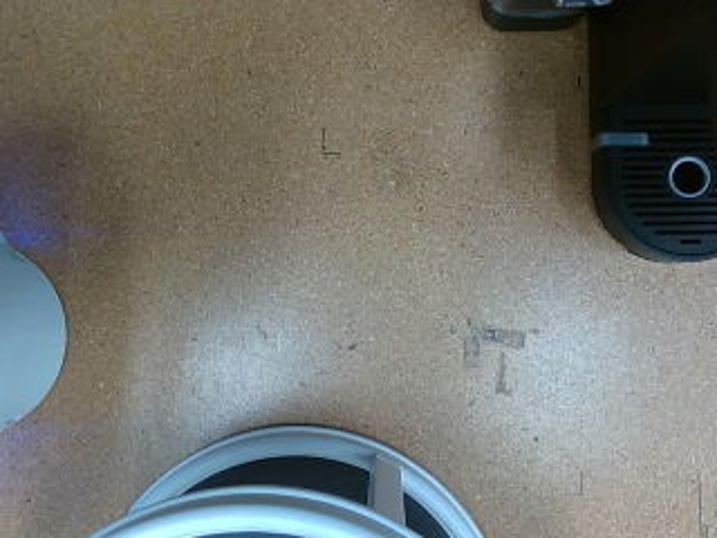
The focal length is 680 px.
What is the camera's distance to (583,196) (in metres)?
0.508

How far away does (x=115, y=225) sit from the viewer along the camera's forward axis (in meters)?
0.522

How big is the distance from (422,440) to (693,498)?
0.651ft

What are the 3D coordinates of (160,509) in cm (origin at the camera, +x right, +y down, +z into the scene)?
(-10.1, 11.7, 33.4)

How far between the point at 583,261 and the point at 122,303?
1.134 ft

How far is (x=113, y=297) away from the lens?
52.0 cm

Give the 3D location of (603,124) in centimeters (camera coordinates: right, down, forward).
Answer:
(16.3, -10.0, 48.1)

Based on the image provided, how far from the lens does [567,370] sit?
50.5cm

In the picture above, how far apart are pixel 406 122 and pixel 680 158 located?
19.3cm

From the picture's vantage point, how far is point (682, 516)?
1.633 ft

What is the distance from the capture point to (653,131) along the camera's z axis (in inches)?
18.86

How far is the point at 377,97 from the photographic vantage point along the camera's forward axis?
517 mm

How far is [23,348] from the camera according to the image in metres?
0.462

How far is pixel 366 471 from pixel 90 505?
21.4 centimetres

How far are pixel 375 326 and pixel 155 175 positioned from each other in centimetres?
20.1

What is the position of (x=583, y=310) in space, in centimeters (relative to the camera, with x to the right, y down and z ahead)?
(15.7, 3.1, 50.5)

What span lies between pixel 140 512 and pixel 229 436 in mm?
176

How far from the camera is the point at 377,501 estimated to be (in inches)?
15.30
